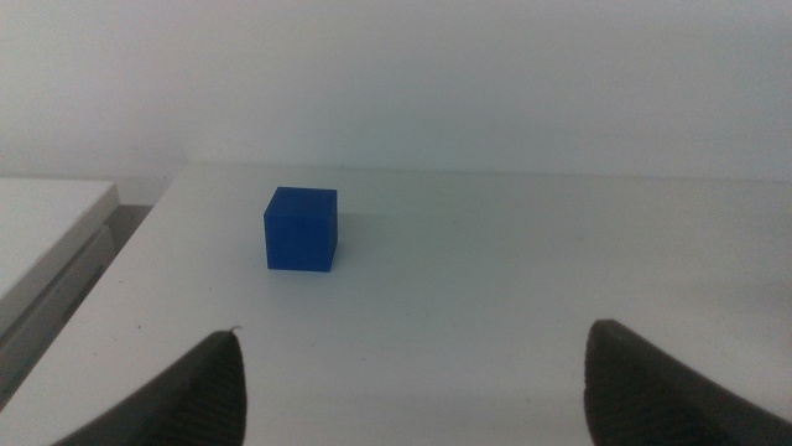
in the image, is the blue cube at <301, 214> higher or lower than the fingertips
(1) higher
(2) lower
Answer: (1) higher
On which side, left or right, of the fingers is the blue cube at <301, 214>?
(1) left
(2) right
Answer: (1) left
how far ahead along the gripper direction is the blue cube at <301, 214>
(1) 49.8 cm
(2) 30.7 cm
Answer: (2) 30.7 cm
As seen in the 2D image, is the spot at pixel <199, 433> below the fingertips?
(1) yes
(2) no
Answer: (1) yes
